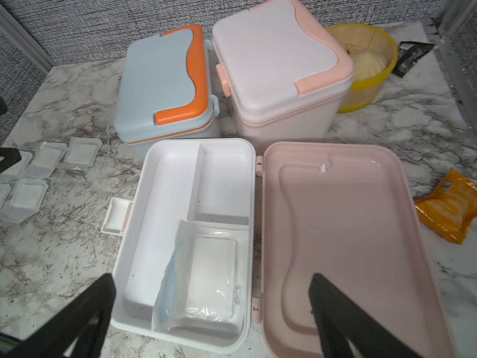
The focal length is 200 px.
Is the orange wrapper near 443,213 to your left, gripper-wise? no
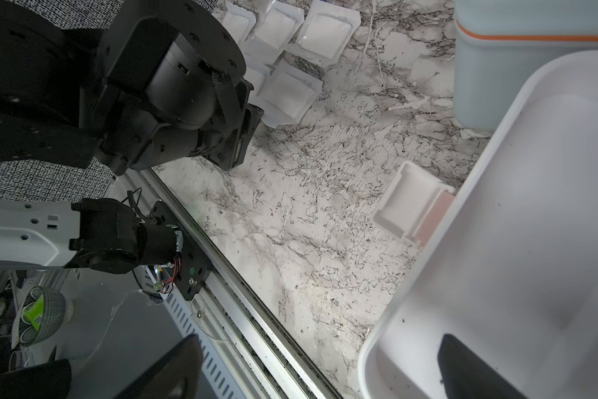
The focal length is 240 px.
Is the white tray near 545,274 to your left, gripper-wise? no
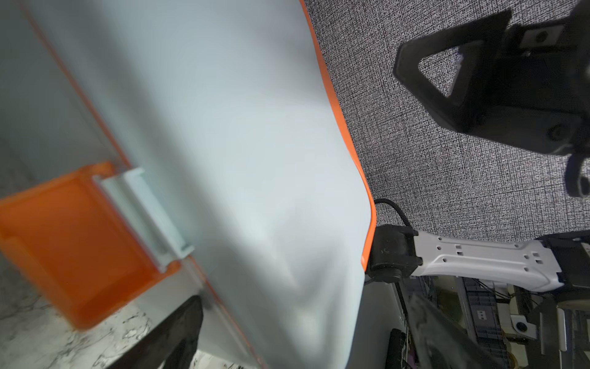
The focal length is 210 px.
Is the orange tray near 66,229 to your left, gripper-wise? yes
